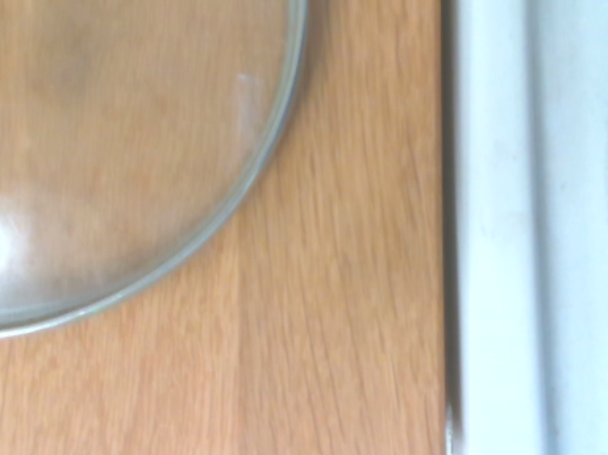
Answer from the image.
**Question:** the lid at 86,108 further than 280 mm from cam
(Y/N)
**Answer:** N

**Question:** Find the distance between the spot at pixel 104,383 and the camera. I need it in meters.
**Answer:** Around 0.193 m.

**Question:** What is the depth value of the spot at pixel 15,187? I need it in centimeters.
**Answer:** The camera is 20.0 cm from the spot at pixel 15,187.

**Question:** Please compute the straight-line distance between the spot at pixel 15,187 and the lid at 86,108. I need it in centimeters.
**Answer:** I'd say 2.6 cm.

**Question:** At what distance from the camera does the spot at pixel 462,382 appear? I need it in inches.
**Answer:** Around 7.7 in.

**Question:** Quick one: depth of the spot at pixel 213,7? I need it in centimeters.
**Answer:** Maybe 20.0 cm.

